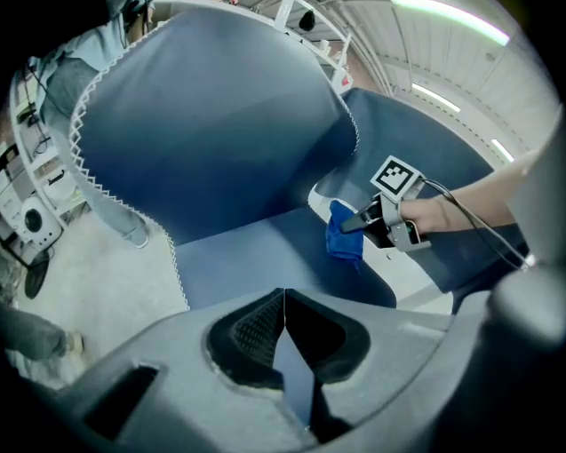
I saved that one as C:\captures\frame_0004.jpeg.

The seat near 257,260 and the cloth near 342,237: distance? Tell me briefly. ~19.4 centimetres
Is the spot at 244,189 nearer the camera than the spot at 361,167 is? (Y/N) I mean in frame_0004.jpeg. Y
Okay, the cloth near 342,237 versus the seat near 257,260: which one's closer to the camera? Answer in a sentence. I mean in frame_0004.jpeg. The seat is closest.
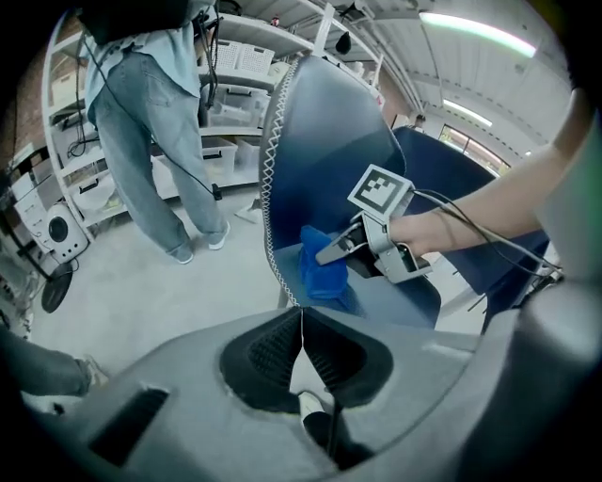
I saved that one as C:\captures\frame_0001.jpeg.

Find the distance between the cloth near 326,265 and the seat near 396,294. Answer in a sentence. The distance is about 20.8 centimetres.
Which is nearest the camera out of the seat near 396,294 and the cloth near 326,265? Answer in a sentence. The cloth is closer.
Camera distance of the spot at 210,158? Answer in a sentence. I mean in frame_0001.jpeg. I'd say 82.0 centimetres.
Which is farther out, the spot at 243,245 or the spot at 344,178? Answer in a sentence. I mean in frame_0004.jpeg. It's the spot at 344,178.
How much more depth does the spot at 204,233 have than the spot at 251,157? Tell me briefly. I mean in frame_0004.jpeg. 4.1 centimetres.
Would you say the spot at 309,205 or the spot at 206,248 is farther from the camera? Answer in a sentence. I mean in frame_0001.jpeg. The spot at 206,248 is the farther one.
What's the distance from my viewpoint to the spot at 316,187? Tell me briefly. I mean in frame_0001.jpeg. Estimated at 24.6 centimetres.
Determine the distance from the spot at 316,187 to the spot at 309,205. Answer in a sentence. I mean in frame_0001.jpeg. My estimate is 3.7 centimetres.
